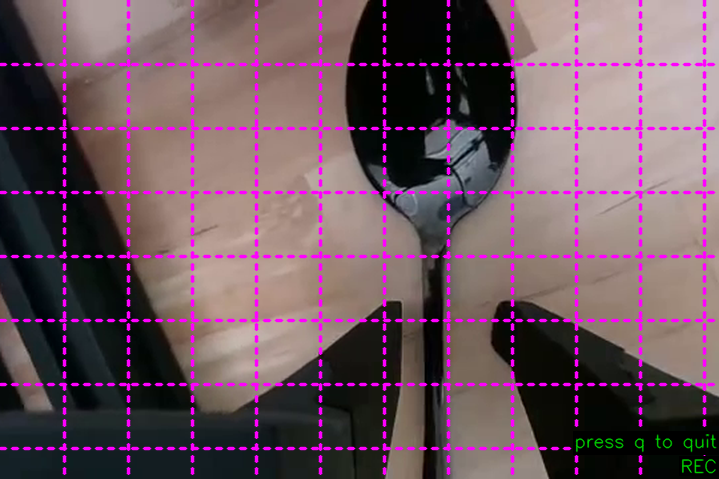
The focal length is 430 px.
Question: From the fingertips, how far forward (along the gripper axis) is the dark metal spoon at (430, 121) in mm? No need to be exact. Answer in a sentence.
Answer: The forward distance from the fingertips along the gripper's axis to the dark metal spoon at (430, 121) is 11 mm.

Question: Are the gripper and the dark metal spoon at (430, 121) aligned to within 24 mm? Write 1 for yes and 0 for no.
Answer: 0

